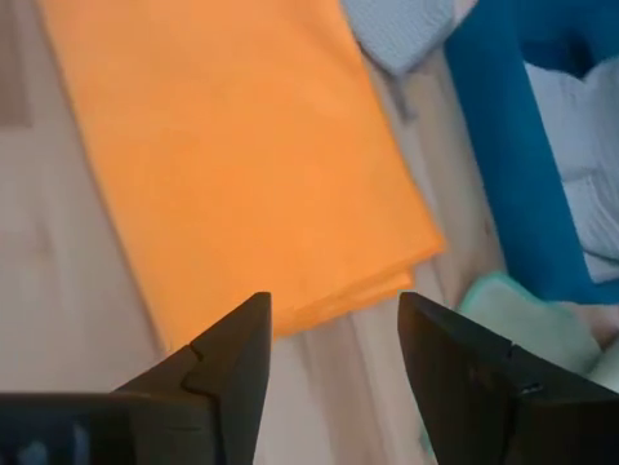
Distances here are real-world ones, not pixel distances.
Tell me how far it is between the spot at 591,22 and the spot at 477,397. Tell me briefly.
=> Around 18.5 inches.
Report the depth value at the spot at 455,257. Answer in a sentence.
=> I'd say 12.7 inches.
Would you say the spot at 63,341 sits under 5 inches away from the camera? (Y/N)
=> N.
